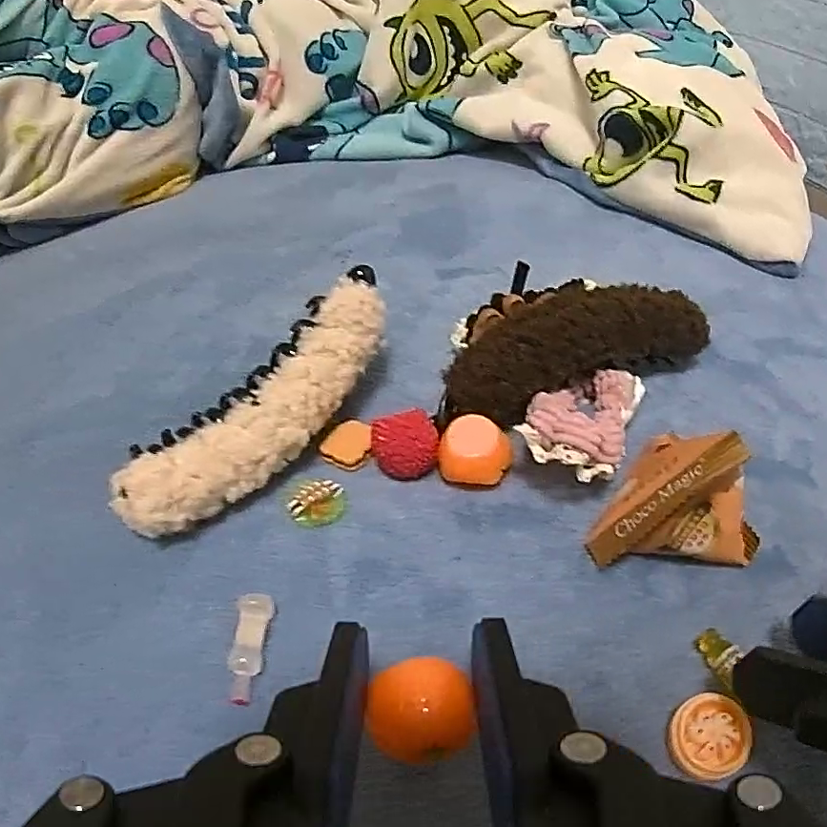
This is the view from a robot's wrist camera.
Q: What's the grasp width for the red berry at (406, 443)?
(A) 7 mm
(B) 13 mm
(C) 42 mm
(D) 23 mm
A: D
Q: Tell me the distance from the camera to the red berry at (406, 443).
(A) 109 mm
(B) 201 mm
A: B
Q: From the camera's point of view, is the monster-print blanket at (35, 68) or the small orange ball at (423, 718) farther away?
(A) the monster-print blanket
(B) the small orange ball
A: A
